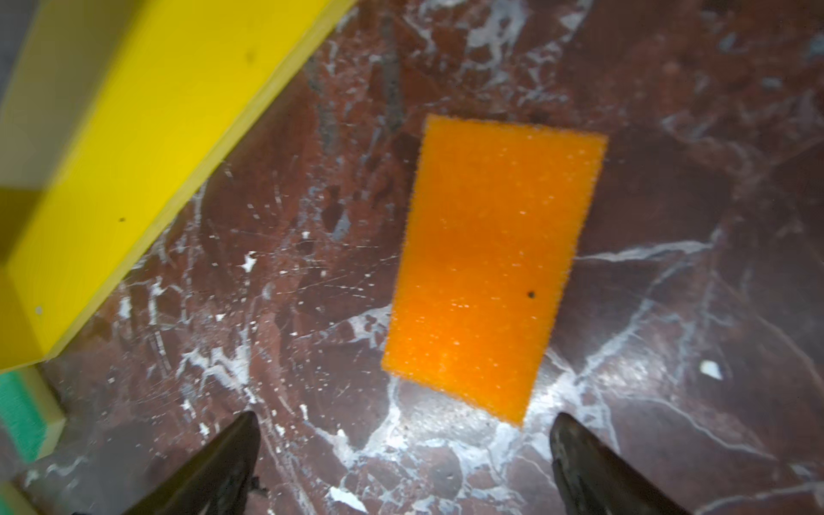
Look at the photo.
[request] Question for the scene: gripper goes 8 cm ahead in its facing direction — is the orange-faced sponge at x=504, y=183 still beyond it?
[reply] No.
[request] In the wrist camera, up or down from the end effector centerline, how far is the orange-faced sponge in cm? Just the number. Use signs: + is up.
[reply] 6.1
[request] Which way should the end effector shift to line up with the orange-faced sponge, left or right?
[reply] right
